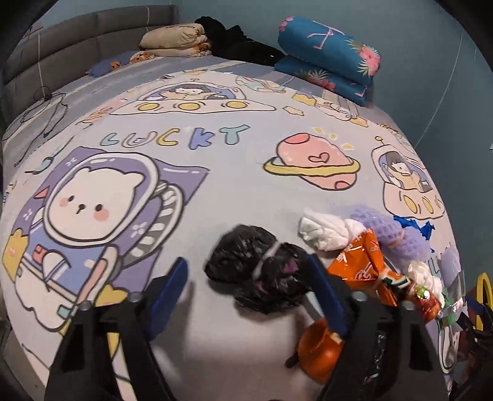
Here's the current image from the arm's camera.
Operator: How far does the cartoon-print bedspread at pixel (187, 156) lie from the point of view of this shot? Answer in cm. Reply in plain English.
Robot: The distance between the lens and the cartoon-print bedspread at pixel (187, 156) is 24.6 centimetres.
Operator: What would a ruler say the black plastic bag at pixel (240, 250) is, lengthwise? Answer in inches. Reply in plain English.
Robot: Lengthwise, the black plastic bag at pixel (240, 250) comes in at around 1.9 inches.
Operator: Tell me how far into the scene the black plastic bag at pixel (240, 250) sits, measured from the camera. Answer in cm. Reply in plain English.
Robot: In this image, the depth of the black plastic bag at pixel (240, 250) is roughly 12.7 centimetres.
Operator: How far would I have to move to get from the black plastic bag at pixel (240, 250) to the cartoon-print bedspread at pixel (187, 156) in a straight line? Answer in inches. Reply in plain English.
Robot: In the real scene, the black plastic bag at pixel (240, 250) and the cartoon-print bedspread at pixel (187, 156) are separated by 6.8 inches, point to point.
